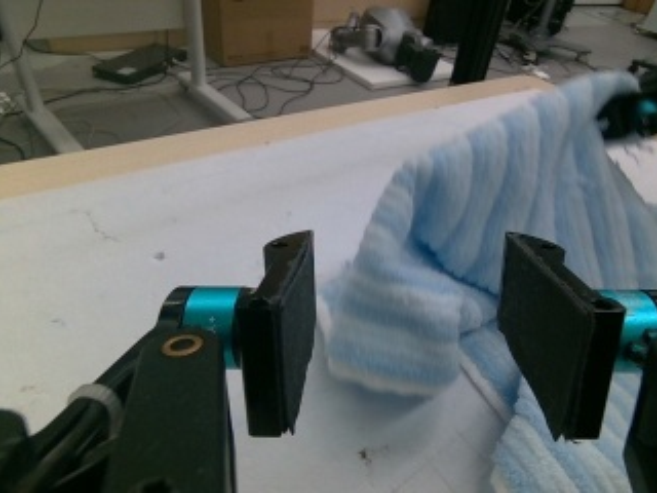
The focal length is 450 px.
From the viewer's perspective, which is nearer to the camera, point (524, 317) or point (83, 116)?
point (524, 317)

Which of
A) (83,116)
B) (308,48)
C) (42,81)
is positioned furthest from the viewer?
(308,48)

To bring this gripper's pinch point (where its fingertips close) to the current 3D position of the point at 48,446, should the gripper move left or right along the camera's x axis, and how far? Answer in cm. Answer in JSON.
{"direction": "left", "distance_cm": 5.5}

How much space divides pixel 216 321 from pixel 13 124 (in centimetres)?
193.7

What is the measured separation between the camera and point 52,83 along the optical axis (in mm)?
1931

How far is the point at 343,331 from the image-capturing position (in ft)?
0.624

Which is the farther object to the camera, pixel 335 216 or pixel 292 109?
pixel 292 109

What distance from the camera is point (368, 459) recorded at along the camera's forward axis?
0.586ft

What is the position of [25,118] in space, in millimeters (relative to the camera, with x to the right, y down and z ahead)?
(-1063, -453, 1657)

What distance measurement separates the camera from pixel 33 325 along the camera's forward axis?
0.218 meters

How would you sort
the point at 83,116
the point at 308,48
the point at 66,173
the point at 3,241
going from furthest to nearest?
the point at 308,48 → the point at 83,116 → the point at 66,173 → the point at 3,241

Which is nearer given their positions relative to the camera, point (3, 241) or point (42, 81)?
point (3, 241)

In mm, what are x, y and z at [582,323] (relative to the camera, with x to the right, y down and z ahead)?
(42, 13, 70)

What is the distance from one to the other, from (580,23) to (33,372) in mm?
4970

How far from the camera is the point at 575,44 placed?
11.057ft

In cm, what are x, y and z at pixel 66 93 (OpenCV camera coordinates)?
(-104.9, -61.7, 187.9)

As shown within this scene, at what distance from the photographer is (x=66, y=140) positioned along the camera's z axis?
58.28 inches

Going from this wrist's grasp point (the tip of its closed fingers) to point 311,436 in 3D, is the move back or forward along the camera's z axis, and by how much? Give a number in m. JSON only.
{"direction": "forward", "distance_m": 0.072}

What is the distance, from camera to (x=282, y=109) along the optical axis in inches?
78.10

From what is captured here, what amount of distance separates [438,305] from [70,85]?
2.194 metres

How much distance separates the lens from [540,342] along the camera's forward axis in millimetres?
82

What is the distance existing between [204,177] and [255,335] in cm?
26.9

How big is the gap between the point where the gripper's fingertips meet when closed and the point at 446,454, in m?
0.109

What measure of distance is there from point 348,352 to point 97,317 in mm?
125

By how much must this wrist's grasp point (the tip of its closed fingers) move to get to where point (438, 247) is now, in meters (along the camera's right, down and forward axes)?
(0.035, -0.007, 0.104)

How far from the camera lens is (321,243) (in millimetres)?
281

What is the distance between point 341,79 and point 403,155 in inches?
83.54
